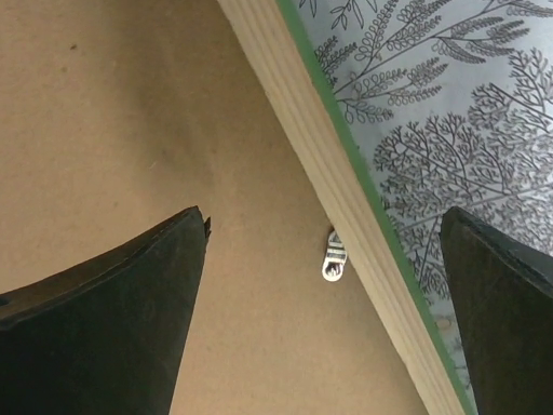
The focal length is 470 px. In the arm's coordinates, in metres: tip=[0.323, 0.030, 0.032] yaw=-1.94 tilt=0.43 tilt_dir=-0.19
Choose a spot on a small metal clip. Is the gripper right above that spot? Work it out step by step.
Small metal clip: at (337, 257)
Going straight down, the gripper lands at: (326, 191)
Offset right in the image: about 0.004 m
Offset up in the image: about -0.031 m
Image right, in the arm's axes = (cos(yaw), sin(yaw)) = (cos(-1.94), sin(-1.94)) = (-0.361, -0.933)
Image up, in the arm's axes = (-sin(yaw), cos(yaw)) = (0.933, -0.361)
Move = offset right * image right + offset up * image up = 0.004 * (-0.361, -0.933) + (-0.031) * (0.933, -0.361) = (-0.030, 0.007) m
Target = tip + move = (0.323, 0.030) + (-0.030, 0.007) = (0.293, 0.037) m
Distance to move = sqrt((-0.030)^2 + 0.007^2) = 0.031 m
Lined up (within 0.02 m)? 0.031 >= 0.02, so no
